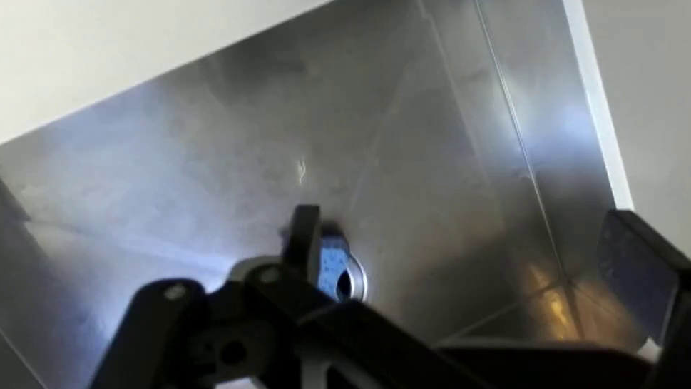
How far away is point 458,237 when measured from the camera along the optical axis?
601 mm

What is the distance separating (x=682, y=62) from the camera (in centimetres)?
40.2

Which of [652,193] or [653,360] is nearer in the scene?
[652,193]

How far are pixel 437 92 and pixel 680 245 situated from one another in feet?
0.869

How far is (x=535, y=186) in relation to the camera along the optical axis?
0.598 m

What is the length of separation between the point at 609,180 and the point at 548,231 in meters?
0.189

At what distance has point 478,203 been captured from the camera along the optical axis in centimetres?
59.1

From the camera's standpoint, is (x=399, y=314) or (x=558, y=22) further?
(x=399, y=314)

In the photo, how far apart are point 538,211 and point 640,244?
49.4cm

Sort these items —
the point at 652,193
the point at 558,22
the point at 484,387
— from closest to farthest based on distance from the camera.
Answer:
the point at 484,387 → the point at 558,22 → the point at 652,193

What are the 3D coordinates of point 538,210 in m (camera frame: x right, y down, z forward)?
(0.227, 0.019, 0.608)

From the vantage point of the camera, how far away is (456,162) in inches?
22.46

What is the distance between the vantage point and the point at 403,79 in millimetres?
534

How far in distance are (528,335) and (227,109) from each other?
0.436 meters

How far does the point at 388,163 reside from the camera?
0.557 metres

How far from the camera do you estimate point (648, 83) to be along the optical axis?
0.401m

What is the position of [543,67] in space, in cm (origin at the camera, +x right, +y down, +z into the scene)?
(17.5, -11.2, 45.3)

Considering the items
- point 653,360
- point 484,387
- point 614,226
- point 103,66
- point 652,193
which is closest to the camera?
point 484,387

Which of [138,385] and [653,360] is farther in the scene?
[653,360]

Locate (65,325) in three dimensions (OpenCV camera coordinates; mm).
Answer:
(-279, 130, 539)

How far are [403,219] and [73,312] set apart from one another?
1.149 ft

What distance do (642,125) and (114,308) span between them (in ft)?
1.703

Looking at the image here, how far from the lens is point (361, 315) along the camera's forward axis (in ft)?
0.312
